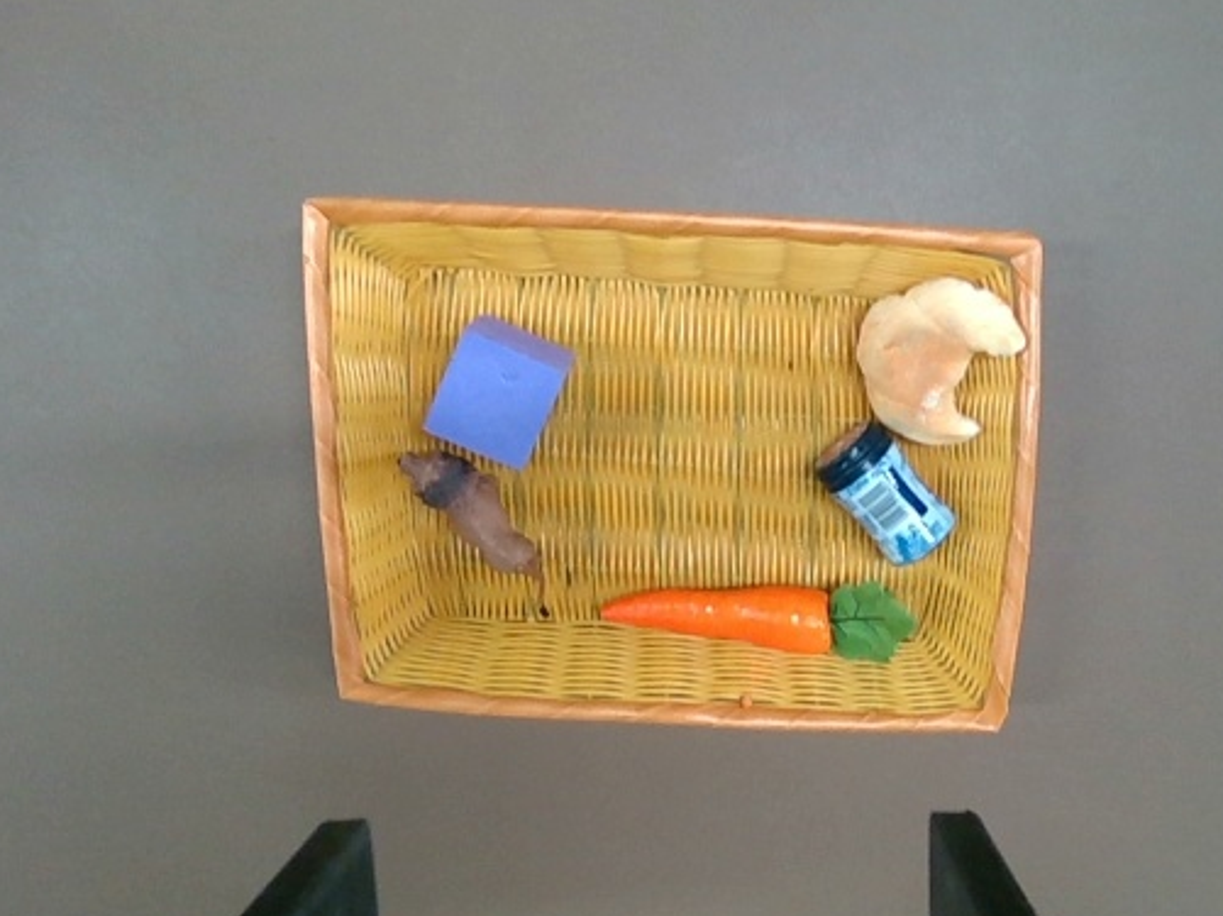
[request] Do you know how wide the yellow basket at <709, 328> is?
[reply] ~39.4 cm
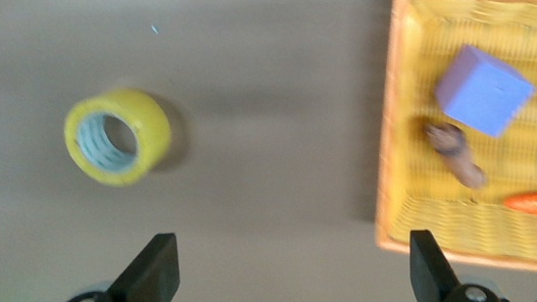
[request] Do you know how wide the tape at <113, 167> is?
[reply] ~12.1 cm
